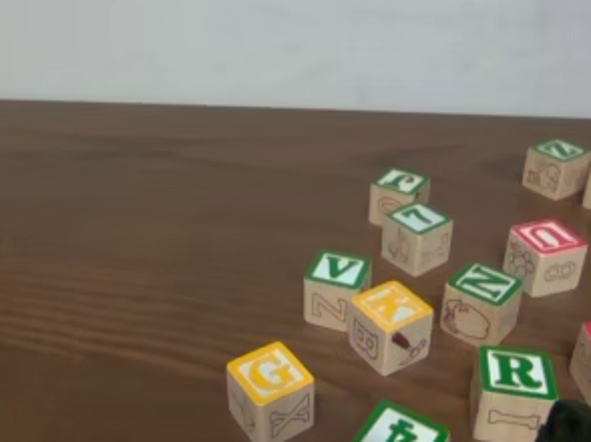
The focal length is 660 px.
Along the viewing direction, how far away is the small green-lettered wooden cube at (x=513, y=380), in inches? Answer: 11.0 inches
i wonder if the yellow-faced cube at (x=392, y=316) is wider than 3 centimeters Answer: yep
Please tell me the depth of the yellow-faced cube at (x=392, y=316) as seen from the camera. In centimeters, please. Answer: 31.9 centimeters
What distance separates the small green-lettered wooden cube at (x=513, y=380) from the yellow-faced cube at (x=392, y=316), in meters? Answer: 0.061 meters
